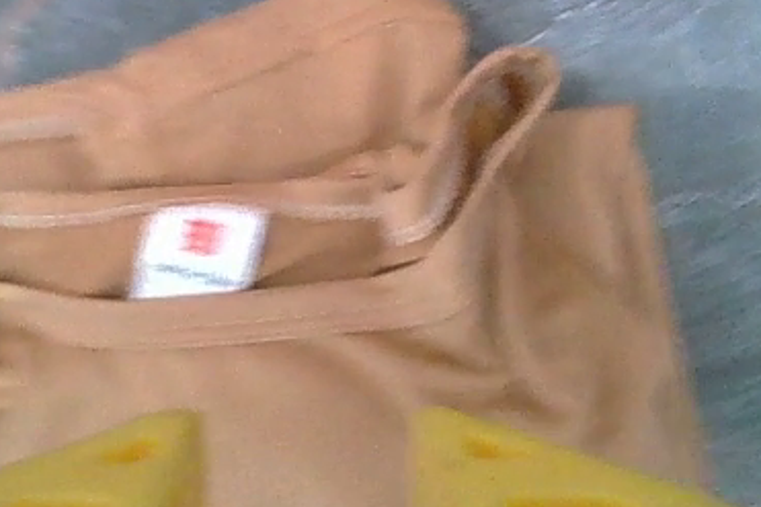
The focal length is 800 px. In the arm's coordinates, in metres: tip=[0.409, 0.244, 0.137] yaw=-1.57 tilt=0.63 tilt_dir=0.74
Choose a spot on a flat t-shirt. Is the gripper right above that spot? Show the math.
Flat t-shirt: pixel (257, 212)
Where the gripper would land: (483, 312)
Gap right in the picture ≈ -0.056 m
Gap up in the picture ≈ 0.019 m
Picture right, in the arm's axes = (cos(yaw), sin(yaw)) = (cos(-1.57), sin(-1.57)) = (0.001, -1.000)
Picture up, in the arm's axes = (-sin(yaw), cos(yaw)) = (1.000, 0.001)
Move = gap right × picture right + gap up × picture up = -0.056 × (0.001, -1.000) + 0.019 × (1.000, 0.001) = (0.019, 0.056) m
Target = tip + move = (0.409, 0.244) + (0.019, 0.056) = (0.428, 0.300) m
Distance to move = √(0.019² + 0.056²) = 0.059 m
Lined up (within 0.02 m)? 0.059 ≥ 0.02, so no
